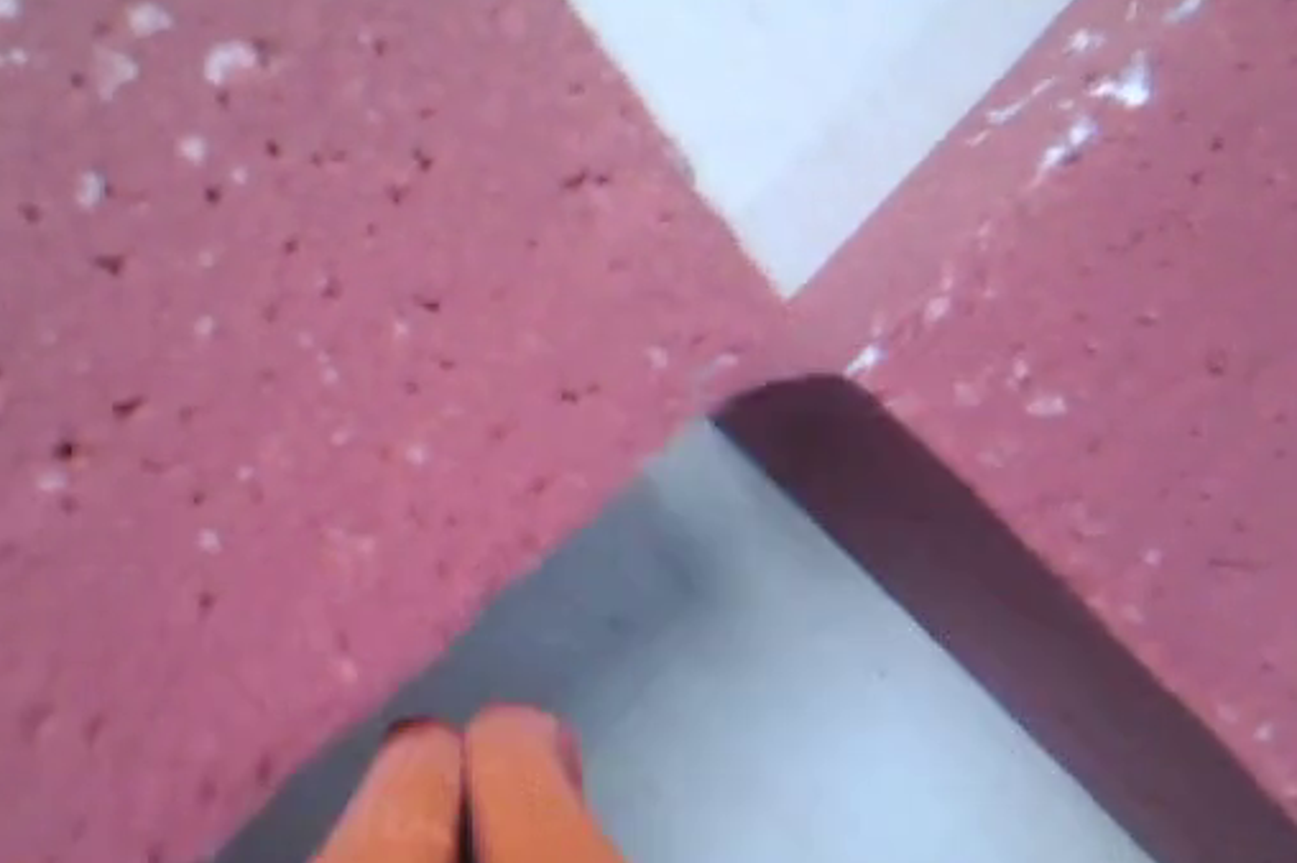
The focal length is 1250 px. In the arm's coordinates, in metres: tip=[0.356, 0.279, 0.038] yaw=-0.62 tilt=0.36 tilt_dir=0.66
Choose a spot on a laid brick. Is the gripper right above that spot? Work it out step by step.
Laid brick: at (1094, 353)
Where the gripper would land: (425, 707)
Offset right in the picture ~ 0.067 m
Offset up in the picture ~ 0.046 m
Picture right, in the arm's axes = (cos(yaw), sin(yaw)) = (cos(-0.62), sin(-0.62)) = (0.814, -0.581)
Picture up, in the arm's axes = (-sin(yaw), cos(yaw)) = (0.581, 0.814)
Move = offset right * picture right + offset up * picture up = 0.067 * (0.814, -0.581) + 0.046 * (0.581, 0.814) = (0.081, -0.001) m
Target = tip + move = (0.356, 0.279) + (0.081, -0.001) = (0.437, 0.278) m
Length of the move = sqrt(0.081**2 + (-0.001)**2) = 0.081 m
Lined up (within 0.02 m)? 0.081 >= 0.02, so no
